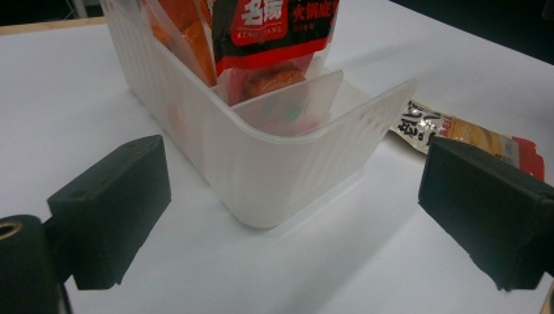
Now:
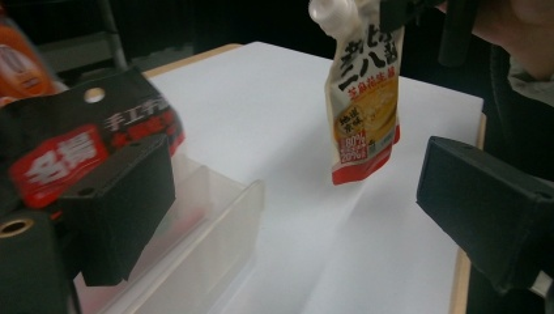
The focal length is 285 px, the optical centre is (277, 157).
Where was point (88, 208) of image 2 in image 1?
on the gripper
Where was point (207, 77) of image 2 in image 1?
hidden
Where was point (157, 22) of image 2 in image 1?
out of view
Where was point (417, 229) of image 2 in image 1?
hidden
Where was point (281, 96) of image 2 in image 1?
[391, 47]
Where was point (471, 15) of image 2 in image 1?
out of view
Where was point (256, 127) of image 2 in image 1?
[365, 68]
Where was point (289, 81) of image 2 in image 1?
[400, 36]
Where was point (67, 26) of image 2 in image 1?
out of view
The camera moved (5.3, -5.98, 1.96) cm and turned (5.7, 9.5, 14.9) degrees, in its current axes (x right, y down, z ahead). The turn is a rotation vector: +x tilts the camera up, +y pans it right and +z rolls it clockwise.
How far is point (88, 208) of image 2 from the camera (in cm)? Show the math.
Same point in image 1: it moves with the camera, so can't triangulate
Estimated depth ≈ 5.7 cm
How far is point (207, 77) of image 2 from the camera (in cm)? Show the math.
Same point in image 1: hidden, so can't triangulate
Estimated depth ≈ 51.6 cm
